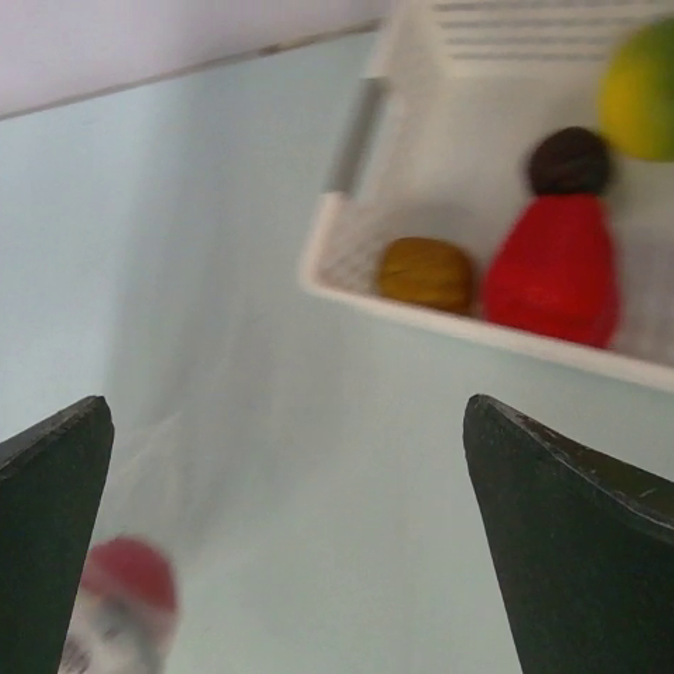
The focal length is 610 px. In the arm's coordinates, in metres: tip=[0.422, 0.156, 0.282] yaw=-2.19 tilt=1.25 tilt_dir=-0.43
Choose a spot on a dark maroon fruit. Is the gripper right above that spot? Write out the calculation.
Dark maroon fruit: pixel (570, 167)
Spot straight below the gripper: (500, 486)
Gap right in the picture ~ 0.067 m
Gap up in the picture ~ 0.173 m
Picture right, in the arm's axes = (cos(yaw), sin(yaw)) = (cos(-2.19), sin(-2.19)) = (-0.580, -0.814)
Picture up, in the arm's axes = (-sin(yaw), cos(yaw)) = (0.814, -0.580)
Move = gap right * picture right + gap up * picture up = 0.067 * (-0.580, -0.814) + 0.173 * (0.814, -0.580) = (0.102, -0.155) m
New position = tip + move = (0.422, 0.156) + (0.102, -0.155) = (0.524, 0.001) m
Length of the move = sqrt(0.102**2 + (-0.155)**2) = 0.186 m
Lined up (within 0.02 m)? 0.186 >= 0.02, so no
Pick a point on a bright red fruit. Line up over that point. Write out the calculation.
Bright red fruit: pixel (549, 284)
Spot straight below the gripper: (500, 486)
Gap right in the picture ~ 0.049 m
Gap up in the picture ~ 0.097 m
Picture right, in the arm's axes = (cos(yaw), sin(yaw)) = (cos(-2.19), sin(-2.19)) = (-0.580, -0.814)
Picture up, in the arm's axes = (-sin(yaw), cos(yaw)) = (0.814, -0.580)
Move = gap right * picture right + gap up * picture up = 0.049 * (-0.580, -0.814) + 0.097 * (0.814, -0.580) = (0.051, -0.096) m
New position = tip + move = (0.422, 0.156) + (0.051, -0.096) = (0.473, 0.060) m
Length of the move = sqrt(0.051**2 + (-0.096)**2) = 0.109 m
Lined up before the move (within 0.02 m)? 0.109 >= 0.02, so no
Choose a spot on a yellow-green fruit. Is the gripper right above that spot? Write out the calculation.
Yellow-green fruit: pixel (662, 104)
Spot straight below the gripper: (500, 486)
Gap right in the picture ~ 0.115 m
Gap up in the picture ~ 0.186 m
Picture right, in the arm's axes = (cos(yaw), sin(yaw)) = (cos(-2.19), sin(-2.19)) = (-0.580, -0.814)
Picture up, in the arm's axes = (-sin(yaw), cos(yaw)) = (0.814, -0.580)
Move = gap right * picture right + gap up * picture up = 0.115 * (-0.580, -0.814) + 0.186 * (0.814, -0.580) = (0.085, -0.201) m
New position = tip + move = (0.422, 0.156) + (0.085, -0.201) = (0.507, -0.045) m
Length of the move = sqrt(0.085**2 + (-0.201)**2) = 0.218 m
Lined up (within 0.02 m)? 0.218 >= 0.02, so no
